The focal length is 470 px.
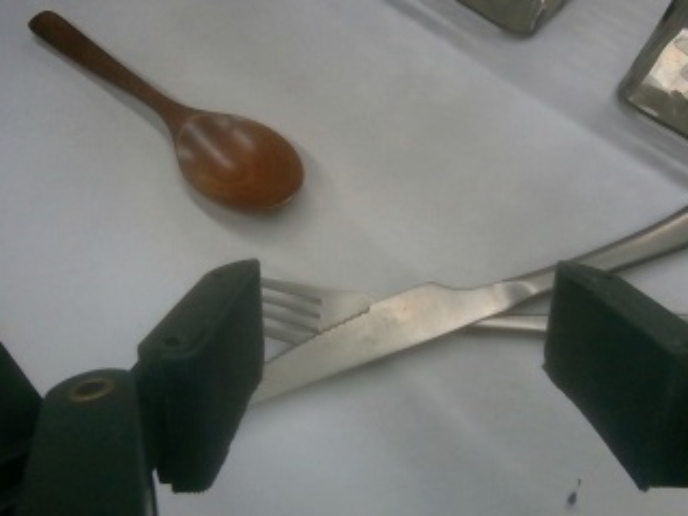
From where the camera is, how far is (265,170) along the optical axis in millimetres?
187

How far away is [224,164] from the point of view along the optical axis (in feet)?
0.623

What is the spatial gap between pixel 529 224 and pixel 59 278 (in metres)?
0.196

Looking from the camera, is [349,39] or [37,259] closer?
[37,259]

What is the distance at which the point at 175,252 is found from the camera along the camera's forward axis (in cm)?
19.7

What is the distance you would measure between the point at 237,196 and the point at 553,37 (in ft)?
0.573

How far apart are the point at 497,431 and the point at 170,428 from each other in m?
0.128

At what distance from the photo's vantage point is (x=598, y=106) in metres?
0.211

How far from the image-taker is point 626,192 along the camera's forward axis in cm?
19.4

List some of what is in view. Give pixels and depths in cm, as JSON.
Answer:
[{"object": "crossed knife", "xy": [446, 317], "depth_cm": 17.2}]

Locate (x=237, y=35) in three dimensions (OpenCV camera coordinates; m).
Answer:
(-0.054, -0.114, 0.242)

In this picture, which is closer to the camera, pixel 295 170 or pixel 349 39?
pixel 295 170

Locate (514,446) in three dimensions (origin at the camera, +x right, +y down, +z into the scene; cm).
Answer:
(6.0, 6.6, 16.0)

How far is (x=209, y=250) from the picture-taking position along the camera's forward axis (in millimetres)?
197

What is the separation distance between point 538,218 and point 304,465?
13.4 centimetres

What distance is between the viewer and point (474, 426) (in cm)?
16.4

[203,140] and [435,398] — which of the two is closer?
[435,398]

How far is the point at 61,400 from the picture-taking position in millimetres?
64
